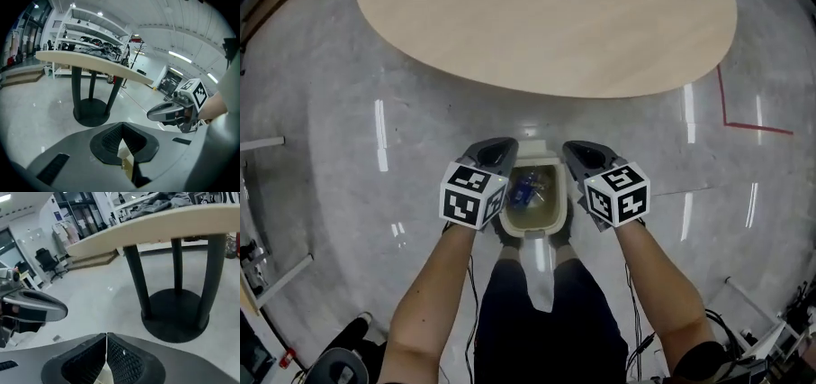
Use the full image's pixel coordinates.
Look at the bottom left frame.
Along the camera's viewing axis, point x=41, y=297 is 0.171 m out.
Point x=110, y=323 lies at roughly 0.927 m from the camera.
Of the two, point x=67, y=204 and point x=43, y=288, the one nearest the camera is point x=43, y=288.
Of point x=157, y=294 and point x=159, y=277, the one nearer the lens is point x=157, y=294.
